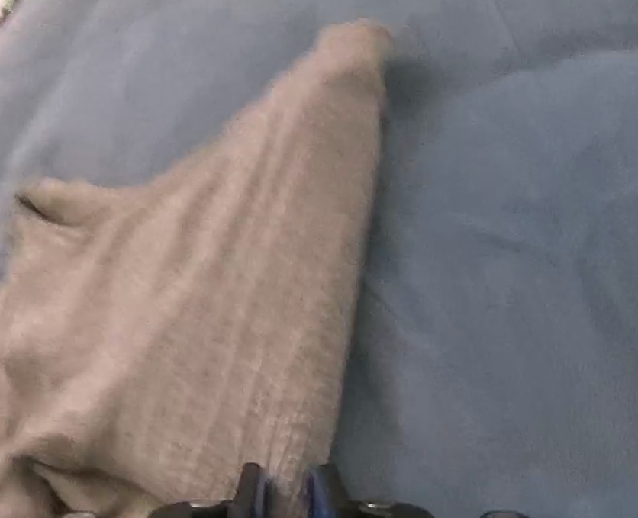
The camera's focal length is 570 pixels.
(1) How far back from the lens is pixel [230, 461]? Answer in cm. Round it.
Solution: 15
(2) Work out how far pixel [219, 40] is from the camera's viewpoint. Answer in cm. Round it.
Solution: 38
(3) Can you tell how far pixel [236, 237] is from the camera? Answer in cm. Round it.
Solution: 18
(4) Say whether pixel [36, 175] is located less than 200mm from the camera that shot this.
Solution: Nope.
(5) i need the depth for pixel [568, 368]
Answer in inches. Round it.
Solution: 6
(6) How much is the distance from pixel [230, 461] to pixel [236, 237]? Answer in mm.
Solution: 73
